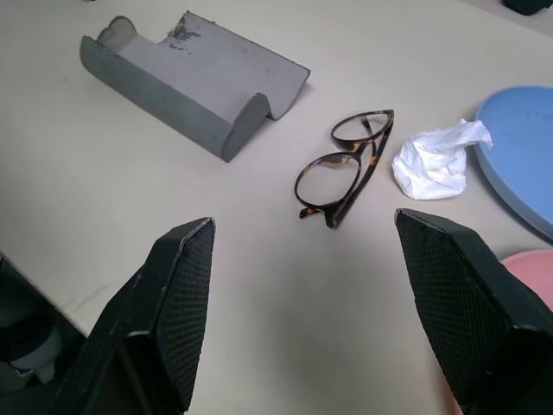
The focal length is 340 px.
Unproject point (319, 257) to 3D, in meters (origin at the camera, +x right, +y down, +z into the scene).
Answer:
(0.030, 0.034, 0.226)

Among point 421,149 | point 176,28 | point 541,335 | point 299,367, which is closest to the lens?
point 541,335

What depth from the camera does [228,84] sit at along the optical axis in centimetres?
31.3

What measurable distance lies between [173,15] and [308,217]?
283 millimetres

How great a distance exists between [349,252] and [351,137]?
111 millimetres

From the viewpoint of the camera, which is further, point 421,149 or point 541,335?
point 421,149

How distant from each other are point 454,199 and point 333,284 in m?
0.130

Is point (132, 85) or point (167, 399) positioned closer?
point (167, 399)

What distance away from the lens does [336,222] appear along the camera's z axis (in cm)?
23.9

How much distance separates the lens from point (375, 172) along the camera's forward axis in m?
0.276

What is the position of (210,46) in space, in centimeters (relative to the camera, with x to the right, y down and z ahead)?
(-6.3, -15.9, 33.7)

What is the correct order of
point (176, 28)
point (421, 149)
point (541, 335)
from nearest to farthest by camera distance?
point (541, 335), point (421, 149), point (176, 28)

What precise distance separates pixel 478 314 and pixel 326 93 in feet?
0.956

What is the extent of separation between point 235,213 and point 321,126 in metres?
0.118

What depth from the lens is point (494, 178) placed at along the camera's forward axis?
267 mm

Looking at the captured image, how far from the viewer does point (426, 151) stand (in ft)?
0.844

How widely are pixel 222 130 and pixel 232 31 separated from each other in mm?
181

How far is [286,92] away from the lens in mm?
314

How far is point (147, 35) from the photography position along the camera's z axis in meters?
0.342

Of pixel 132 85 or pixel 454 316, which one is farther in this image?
pixel 132 85

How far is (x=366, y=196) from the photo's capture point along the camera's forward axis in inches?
10.25

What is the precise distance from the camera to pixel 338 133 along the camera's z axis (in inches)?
11.66

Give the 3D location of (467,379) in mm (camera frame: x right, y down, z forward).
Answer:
(39, 35, 67)
